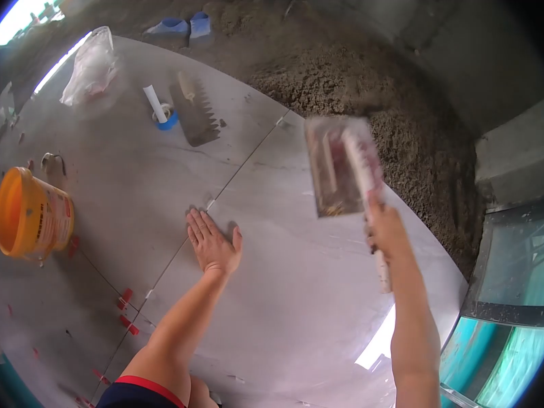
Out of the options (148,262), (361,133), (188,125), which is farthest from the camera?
(188,125)

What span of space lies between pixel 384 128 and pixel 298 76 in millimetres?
365

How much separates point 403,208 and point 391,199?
0.069 metres

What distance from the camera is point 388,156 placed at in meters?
0.650

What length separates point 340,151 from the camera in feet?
1.306

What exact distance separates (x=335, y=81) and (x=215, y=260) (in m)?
0.725

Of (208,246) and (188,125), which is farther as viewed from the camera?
(188,125)

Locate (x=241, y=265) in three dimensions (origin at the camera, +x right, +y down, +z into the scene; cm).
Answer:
(-7.5, 15.6, 50.9)

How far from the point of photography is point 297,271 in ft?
1.725

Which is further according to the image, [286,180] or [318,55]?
[318,55]

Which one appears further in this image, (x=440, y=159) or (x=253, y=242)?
(x=440, y=159)

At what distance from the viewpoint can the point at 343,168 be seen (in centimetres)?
39.8

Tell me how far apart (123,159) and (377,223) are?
66.7 cm

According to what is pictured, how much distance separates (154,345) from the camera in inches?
8.03

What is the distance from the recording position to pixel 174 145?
1.753 ft

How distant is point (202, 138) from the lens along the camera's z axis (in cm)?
54.5

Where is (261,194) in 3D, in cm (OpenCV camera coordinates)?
(-2.7, -2.5, 54.6)

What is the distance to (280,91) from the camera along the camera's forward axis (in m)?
0.636

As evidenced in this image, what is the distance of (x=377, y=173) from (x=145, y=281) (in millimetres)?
625

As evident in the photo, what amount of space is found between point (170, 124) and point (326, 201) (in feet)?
1.597

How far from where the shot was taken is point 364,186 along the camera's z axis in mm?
369

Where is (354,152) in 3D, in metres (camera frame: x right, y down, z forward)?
(0.167, -0.104, 0.392)

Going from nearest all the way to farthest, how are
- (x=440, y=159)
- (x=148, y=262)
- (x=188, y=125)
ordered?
(x=148, y=262), (x=188, y=125), (x=440, y=159)
